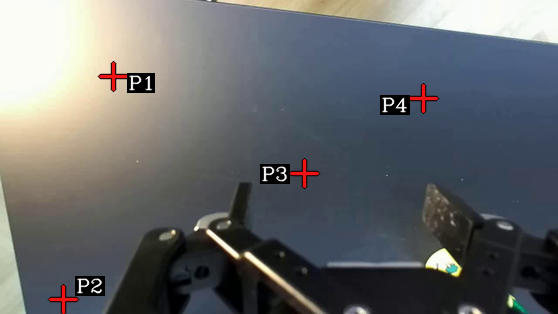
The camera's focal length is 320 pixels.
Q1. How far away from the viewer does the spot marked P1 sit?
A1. 45.1 cm

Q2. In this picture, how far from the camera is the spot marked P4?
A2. 47.0 cm

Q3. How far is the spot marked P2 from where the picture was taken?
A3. 56.5 cm

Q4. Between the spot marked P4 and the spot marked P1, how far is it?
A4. 44.7 cm

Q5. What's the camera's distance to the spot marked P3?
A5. 50.0 cm

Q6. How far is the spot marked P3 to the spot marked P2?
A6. 48.1 cm

